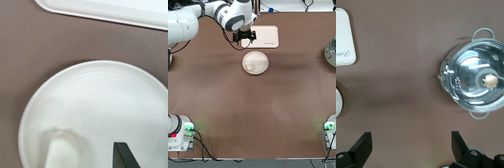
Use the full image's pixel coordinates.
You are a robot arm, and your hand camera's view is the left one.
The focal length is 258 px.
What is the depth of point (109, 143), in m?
0.329
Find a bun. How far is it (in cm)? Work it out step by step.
Position in the image: (60, 158)
Opposite edges: (45, 156), (79, 163)
Size in pixels = sqrt((79 - 45)^2 + (163 - 156)^2) = 35 px
Real size ≈ 4.1 cm
Distance = focal length * real size / size in pixels = 258 * 4.1 / 35 = 30.2 cm
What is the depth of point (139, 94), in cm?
31.6
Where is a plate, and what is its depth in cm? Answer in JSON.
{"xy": [130, 110], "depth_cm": 32.1}
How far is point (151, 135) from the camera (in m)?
0.323
